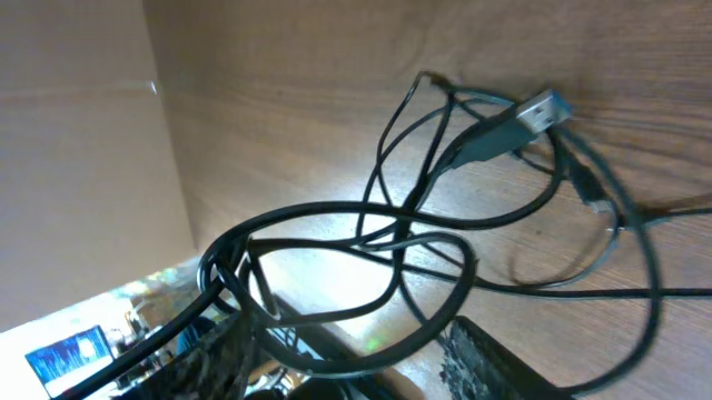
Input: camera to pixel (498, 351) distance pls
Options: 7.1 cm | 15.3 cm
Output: 7.1 cm
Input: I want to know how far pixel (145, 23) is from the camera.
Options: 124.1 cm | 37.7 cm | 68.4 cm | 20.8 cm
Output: 68.4 cm
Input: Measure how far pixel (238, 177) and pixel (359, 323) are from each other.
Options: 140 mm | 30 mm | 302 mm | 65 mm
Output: 302 mm
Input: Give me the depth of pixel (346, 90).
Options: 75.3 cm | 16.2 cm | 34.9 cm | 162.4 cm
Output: 34.9 cm
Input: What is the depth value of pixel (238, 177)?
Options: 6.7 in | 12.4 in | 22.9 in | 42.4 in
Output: 22.9 in
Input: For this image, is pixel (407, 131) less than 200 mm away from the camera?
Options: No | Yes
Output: No
